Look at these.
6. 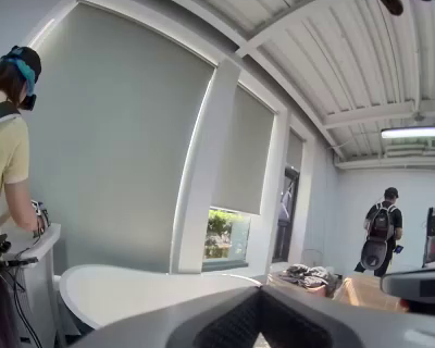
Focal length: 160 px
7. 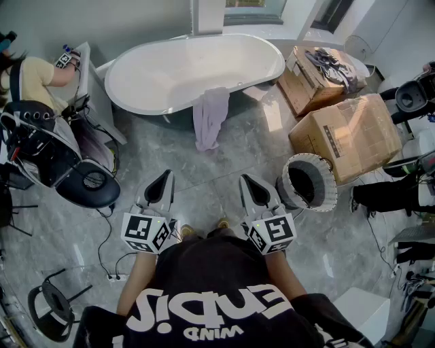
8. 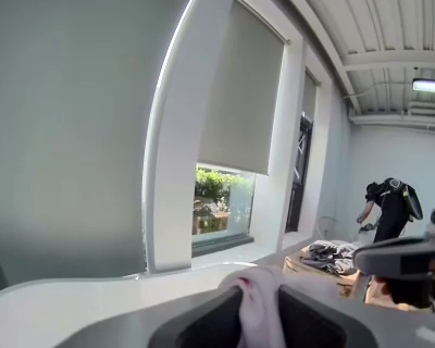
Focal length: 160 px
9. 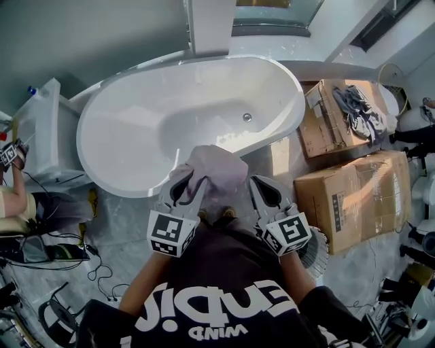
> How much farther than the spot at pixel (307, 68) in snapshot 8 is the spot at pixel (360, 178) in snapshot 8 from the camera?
Close to 0.65 metres.
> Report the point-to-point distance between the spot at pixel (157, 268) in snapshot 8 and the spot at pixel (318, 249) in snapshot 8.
Estimated: 1.02 metres.
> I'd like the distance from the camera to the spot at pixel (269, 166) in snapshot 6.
That's 1.99 metres.
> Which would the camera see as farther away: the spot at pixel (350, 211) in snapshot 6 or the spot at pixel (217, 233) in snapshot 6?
Probably the spot at pixel (350, 211) in snapshot 6.
